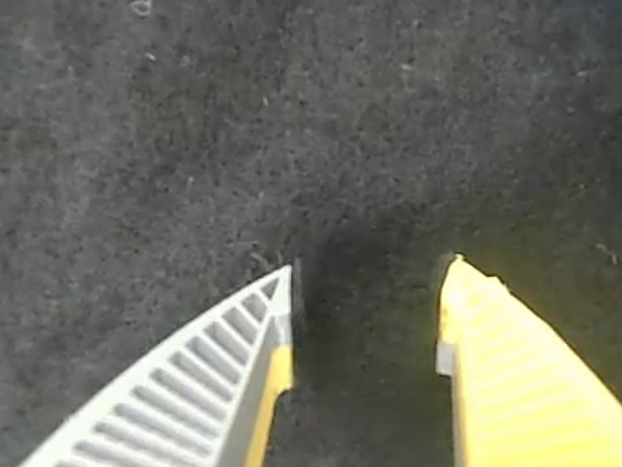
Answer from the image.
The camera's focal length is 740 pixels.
Prompt: Could you check if the surface at (514, 17) is closer to the camera than 7 centimetres? Answer yes or no.
Response: no

Prompt: Need depth of the surface at (598, 287) from the camera. Reply in plain English.
Response: In camera coordinates, the surface at (598, 287) has a depth of 13.3 centimetres.

Prompt: How far does the camera sit from the surface at (434, 287)? Reply in plain English.
Response: The camera depth at the surface at (434, 287) is 13.3 centimetres.

Prompt: Not the pixel distance, the real one: how far is the surface at (498, 30) from the surface at (66, 338)? Reply in plain English.
Response: Between the surface at (498, 30) and the surface at (66, 338), the distance is 9.2 centimetres.

Prompt: Say the depth of the surface at (498, 30). Reply in plain English.
Response: Looking through the camera, the surface at (498, 30) is about 12.3 centimetres away.

Prompt: From the camera, how far is the surface at (63, 63)? Reply in plain English.
Response: Looking through the camera, the surface at (63, 63) is about 12.5 centimetres away.

Prompt: Between the surface at (63, 63) and the surface at (58, 262), what's the distance? Reply in plain English.
Response: From the surface at (63, 63) to the surface at (58, 262) it is 3.4 centimetres.

